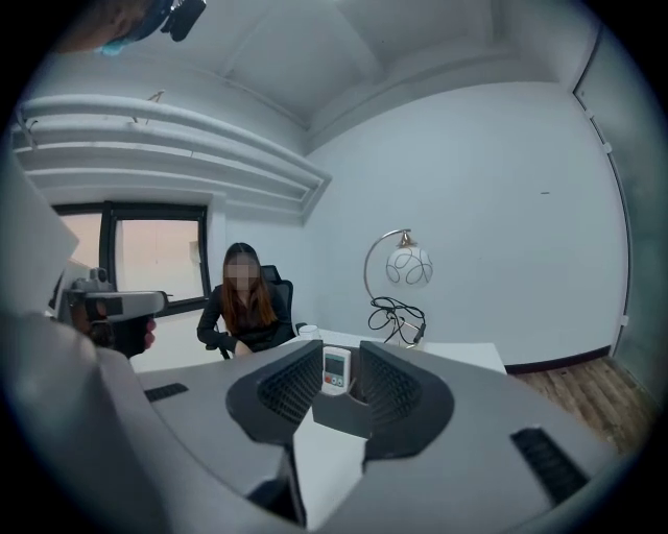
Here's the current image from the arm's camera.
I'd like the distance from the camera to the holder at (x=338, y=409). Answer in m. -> 0.230 m
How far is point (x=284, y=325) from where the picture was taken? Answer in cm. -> 96.3 cm
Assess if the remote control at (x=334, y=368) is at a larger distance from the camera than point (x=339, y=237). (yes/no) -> No
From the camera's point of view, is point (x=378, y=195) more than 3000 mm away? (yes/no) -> No
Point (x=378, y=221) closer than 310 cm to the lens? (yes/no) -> Yes
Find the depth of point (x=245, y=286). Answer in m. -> 0.804 m
